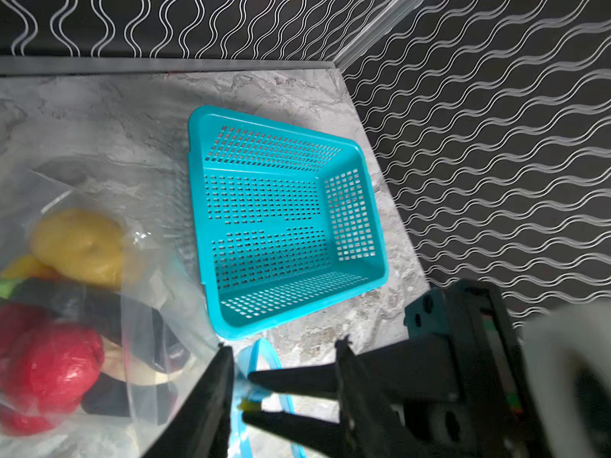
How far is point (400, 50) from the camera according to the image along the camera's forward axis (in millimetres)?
669

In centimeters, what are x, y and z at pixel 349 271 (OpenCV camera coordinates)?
(8.5, 7.7, 52.2)

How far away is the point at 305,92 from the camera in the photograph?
1.977ft

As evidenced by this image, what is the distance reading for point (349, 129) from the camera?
697mm

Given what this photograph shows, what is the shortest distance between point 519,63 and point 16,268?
855mm

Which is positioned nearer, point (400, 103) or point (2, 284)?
point (2, 284)

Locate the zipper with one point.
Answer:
(258, 357)

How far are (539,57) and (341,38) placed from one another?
16.42 inches

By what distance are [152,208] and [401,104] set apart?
67.6cm

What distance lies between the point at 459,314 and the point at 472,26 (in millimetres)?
713

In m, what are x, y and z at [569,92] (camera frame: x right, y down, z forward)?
(0.507, -0.247, 0.518)

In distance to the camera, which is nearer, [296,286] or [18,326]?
[18,326]

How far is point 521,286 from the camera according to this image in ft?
2.265

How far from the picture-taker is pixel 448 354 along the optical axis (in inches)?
3.90

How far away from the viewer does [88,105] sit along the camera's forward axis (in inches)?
11.92

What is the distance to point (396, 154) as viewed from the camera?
0.771m

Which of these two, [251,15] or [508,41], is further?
[508,41]

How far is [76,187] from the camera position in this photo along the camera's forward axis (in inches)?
11.12
